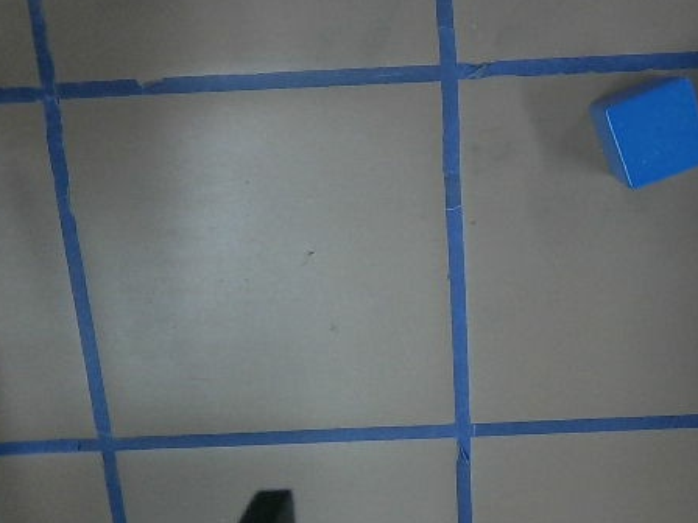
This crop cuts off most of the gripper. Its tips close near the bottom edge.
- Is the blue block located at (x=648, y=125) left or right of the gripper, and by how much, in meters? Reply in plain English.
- Seen from the wrist camera, the blue block located at (x=648, y=125) is offset from the fingertips by 0.093 meters to the right.
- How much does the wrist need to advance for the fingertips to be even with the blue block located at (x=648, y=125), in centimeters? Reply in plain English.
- The blue block located at (x=648, y=125) lies ahead of the gripper tips, along the gripper axis, by 25.0 centimeters.
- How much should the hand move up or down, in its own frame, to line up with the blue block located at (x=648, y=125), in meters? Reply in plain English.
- The gripper's vertical error to the blue block located at (x=648, y=125), expressed in its own frame, is 0.094 meters up.
